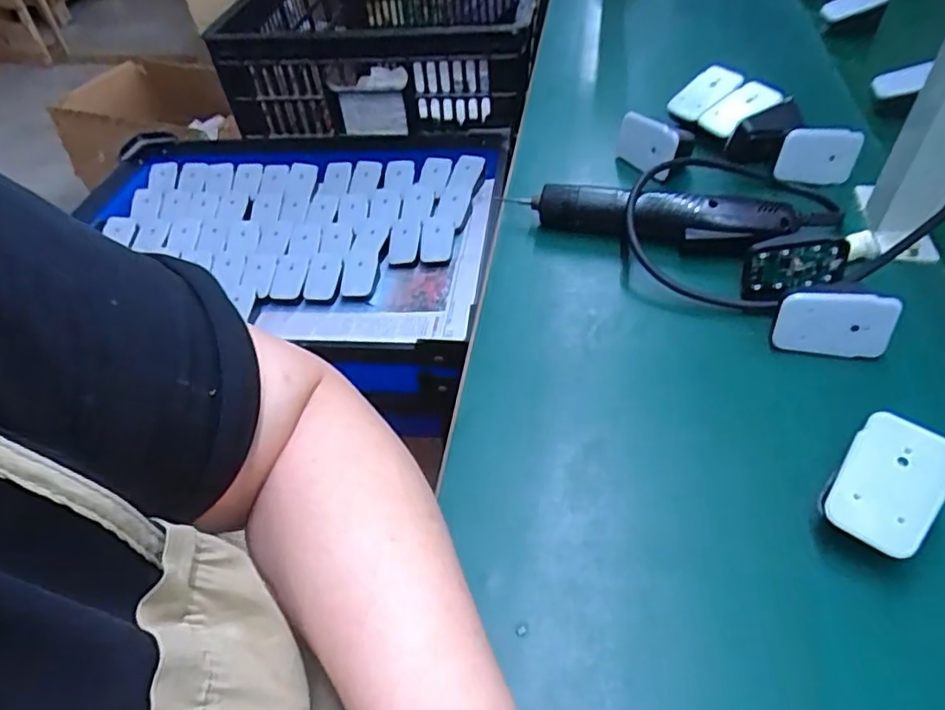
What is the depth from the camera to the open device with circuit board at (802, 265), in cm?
43.4
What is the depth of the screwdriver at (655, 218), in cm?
48.5
